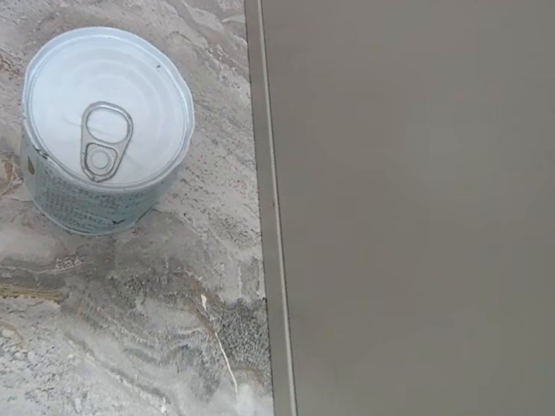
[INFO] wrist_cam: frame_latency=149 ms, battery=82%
**How much greater is the camera distance to point (245, 107) than to point (88, 152)? Measure in cm. Leave out the unit.**
12

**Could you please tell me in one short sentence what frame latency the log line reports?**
The log line reports a frame latency of 149 ms.

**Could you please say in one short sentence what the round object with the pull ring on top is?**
It is a metal can with a pull-tab lid.

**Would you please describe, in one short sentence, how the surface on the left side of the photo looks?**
It is a grey and beige surface with a streaky, marble-like pattern.

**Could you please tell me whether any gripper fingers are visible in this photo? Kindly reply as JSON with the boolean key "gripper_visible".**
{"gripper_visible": false}

**Which of point (51, 202) and point (420, 308) is at the greater distance from the camera?**
point (51, 202)

